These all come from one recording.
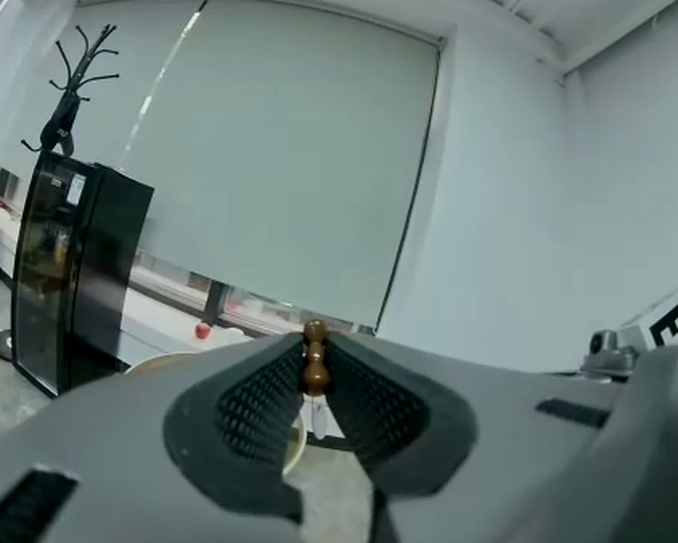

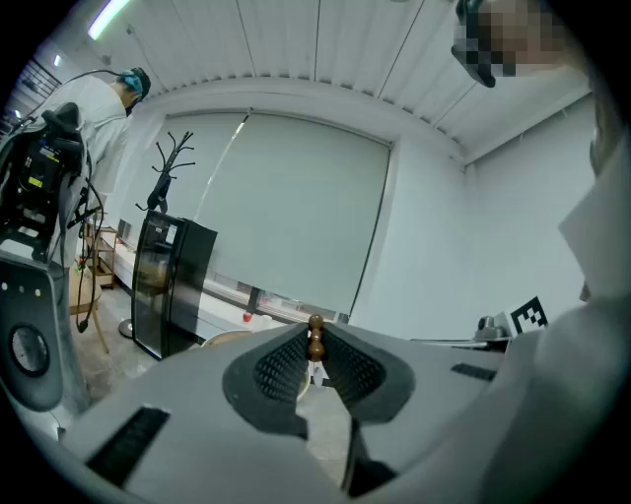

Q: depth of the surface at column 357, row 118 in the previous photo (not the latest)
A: It's roughly 122cm from the lens.
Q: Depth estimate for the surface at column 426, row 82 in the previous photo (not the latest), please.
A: 124cm from the camera.
